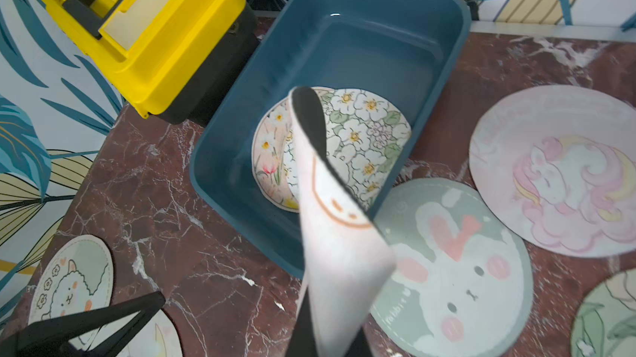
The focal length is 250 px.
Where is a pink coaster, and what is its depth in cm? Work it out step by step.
Location: (572, 165)
Edge pixels: (548, 249), (600, 92)
Span in pixels = √((600 − 548)² + (249 − 92)²) = 165 px
True span ≈ 17.9 cm
Depth = focal length × true span / span in pixels = 250 × 17.9 / 165 = 27.1 cm
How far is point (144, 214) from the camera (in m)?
0.42
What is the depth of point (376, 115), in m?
0.34
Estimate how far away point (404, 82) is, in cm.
35.3
